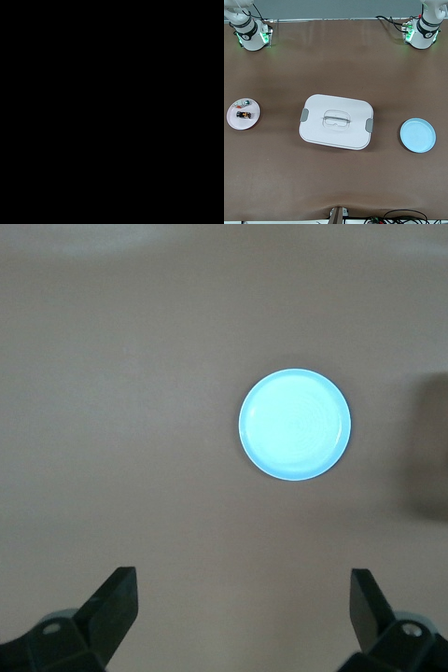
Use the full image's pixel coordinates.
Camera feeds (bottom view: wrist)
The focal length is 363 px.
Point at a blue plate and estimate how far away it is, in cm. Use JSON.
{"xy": [295, 424], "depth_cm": 61.6}
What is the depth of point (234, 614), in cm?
64.6
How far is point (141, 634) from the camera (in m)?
0.653
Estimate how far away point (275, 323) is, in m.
0.610
